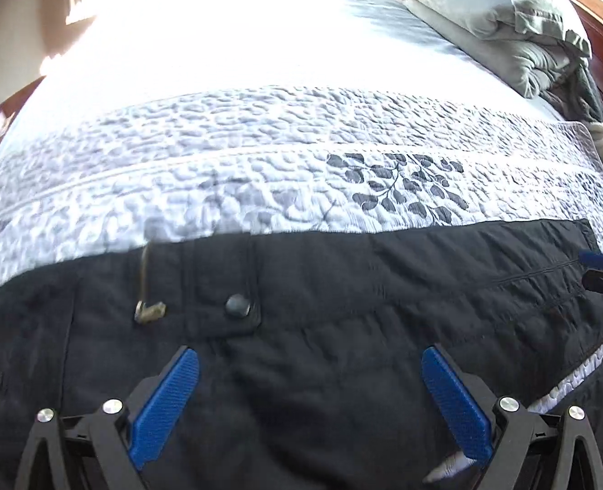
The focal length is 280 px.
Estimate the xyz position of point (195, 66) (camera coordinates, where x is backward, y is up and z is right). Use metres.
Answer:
(-0.364, 0.295, -0.173)

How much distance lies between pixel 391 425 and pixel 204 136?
31.6 centimetres

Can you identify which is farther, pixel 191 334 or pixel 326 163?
pixel 326 163

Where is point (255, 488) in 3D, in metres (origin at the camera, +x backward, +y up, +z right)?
(-0.123, -0.151, -0.031)

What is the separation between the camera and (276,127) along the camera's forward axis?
29.5 centimetres

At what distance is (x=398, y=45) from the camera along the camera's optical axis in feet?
1.660

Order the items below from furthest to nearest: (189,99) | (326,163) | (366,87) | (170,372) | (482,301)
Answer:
1. (366,87)
2. (189,99)
3. (326,163)
4. (482,301)
5. (170,372)

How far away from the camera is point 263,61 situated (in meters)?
0.384

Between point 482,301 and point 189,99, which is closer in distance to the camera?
point 482,301

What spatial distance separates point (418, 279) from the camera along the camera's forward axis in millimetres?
201

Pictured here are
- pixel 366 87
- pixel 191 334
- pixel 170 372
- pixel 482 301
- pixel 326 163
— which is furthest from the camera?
pixel 366 87

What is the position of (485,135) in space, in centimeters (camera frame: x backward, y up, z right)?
(-36.4, 18.9, 30.3)

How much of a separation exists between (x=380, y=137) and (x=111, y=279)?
1.034 ft

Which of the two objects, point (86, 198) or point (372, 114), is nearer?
point (86, 198)

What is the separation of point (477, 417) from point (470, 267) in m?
0.179

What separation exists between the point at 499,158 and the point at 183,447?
509 mm

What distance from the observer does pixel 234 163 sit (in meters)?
0.257

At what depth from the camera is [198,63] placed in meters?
0.369

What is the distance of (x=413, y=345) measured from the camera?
6.99 inches

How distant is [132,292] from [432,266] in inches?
9.22

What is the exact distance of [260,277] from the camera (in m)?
0.189

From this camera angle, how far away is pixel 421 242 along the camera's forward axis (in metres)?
0.220

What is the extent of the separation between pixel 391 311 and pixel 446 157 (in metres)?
0.235
